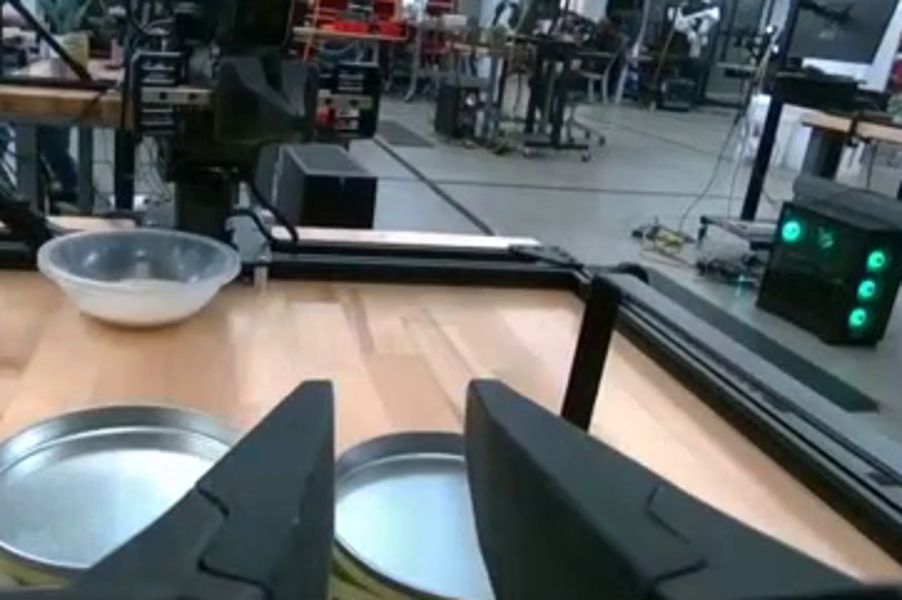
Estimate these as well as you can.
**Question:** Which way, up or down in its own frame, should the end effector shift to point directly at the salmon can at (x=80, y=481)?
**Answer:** down

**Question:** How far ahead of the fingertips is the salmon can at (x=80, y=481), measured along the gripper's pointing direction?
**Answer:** 0.059 meters

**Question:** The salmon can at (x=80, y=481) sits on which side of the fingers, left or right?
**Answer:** left

